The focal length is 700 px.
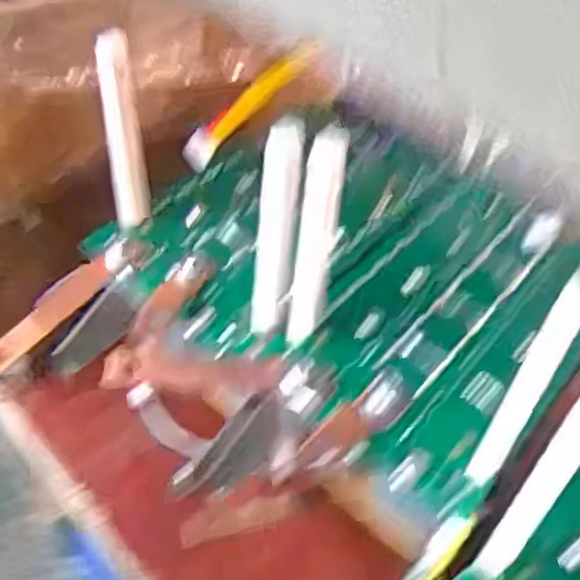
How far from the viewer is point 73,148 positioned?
0.461 m

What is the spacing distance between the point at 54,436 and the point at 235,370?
0.233m

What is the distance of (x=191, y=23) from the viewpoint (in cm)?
46.6

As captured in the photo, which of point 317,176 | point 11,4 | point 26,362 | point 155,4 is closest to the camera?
point 317,176

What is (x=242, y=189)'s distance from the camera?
461 mm

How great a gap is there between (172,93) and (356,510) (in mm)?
327

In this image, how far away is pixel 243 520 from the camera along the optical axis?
0.492m

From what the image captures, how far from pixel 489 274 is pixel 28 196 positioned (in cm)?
29.6

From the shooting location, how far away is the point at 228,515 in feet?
1.619

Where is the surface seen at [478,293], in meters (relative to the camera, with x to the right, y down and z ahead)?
(0.112, 0.002, 0.417)

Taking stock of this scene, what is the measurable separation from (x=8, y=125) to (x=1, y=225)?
0.065 metres

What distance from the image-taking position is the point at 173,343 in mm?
390

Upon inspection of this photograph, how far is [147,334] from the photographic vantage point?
39.0 cm

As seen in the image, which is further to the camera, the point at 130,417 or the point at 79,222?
the point at 130,417

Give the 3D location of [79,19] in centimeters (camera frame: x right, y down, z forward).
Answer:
(-13.2, -16.9, 42.1)

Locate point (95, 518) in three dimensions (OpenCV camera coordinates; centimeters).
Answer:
(-13.5, 15.7, 49.5)

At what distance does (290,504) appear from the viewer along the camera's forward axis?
19.32 inches

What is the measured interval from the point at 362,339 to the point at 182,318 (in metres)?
0.102

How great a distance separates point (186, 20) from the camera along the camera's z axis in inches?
18.18

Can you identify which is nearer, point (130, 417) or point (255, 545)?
point (255, 545)

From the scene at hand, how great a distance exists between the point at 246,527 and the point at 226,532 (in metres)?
0.015

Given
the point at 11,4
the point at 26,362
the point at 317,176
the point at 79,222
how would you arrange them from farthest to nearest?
1. the point at 26,362
2. the point at 79,222
3. the point at 11,4
4. the point at 317,176
